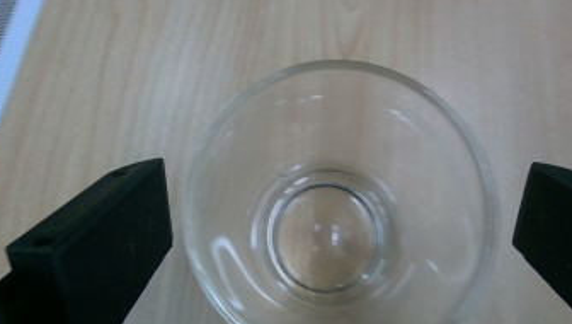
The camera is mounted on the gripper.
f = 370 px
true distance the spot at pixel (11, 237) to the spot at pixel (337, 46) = 7.2 inches
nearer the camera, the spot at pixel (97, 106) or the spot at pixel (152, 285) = the spot at pixel (152, 285)
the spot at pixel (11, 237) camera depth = 6.9 inches
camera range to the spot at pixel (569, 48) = 7.4 inches
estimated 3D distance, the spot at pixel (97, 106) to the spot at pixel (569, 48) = 9.8 inches
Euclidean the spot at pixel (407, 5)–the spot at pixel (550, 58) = 3.2 inches
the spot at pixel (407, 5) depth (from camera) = 7.9 inches
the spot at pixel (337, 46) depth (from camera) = 7.7 inches
